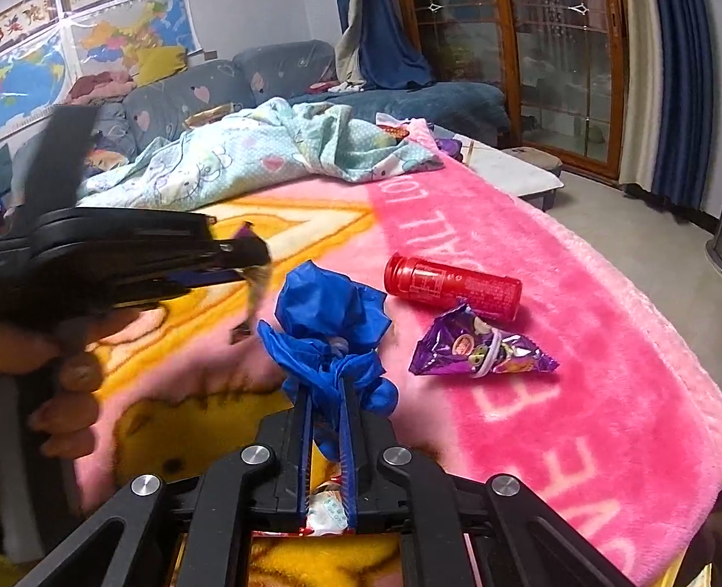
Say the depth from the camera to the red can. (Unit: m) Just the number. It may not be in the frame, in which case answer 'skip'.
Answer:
0.228
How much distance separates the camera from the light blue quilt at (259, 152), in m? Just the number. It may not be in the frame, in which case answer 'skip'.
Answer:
0.474
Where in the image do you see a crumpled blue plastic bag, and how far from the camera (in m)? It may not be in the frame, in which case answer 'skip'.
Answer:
(328, 313), 0.133 m
